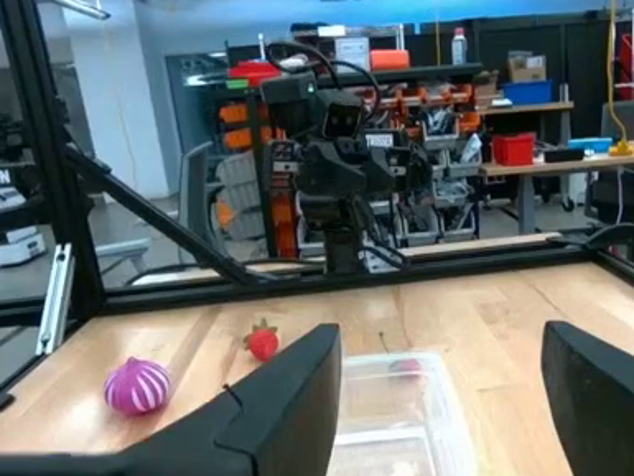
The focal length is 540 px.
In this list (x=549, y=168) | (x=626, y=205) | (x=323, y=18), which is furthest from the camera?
(x=323, y=18)

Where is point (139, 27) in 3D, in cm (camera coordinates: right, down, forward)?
(-176.4, -212.2, 569.6)

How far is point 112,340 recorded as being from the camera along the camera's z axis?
687 mm

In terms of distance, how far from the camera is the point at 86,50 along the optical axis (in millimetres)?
5745

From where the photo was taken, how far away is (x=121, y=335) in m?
0.702

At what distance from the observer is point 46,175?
28.91 inches

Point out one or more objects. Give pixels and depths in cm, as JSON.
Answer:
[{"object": "box", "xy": [387, 440], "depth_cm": 40.1}]

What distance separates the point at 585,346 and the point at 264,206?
2.700 metres

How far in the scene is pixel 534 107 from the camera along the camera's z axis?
13.701 ft

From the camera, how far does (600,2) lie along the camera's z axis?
4874 millimetres

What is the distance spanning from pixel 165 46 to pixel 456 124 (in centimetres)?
430.6

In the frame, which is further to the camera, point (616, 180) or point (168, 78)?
point (168, 78)

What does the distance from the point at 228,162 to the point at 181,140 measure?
10.509 feet

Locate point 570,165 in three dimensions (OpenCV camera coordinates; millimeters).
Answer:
(1115, -320, 2222)

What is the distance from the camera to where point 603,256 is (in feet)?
2.317

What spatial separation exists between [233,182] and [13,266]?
2842 mm

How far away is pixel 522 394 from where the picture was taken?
0.434 metres

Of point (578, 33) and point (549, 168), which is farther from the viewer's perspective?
point (578, 33)
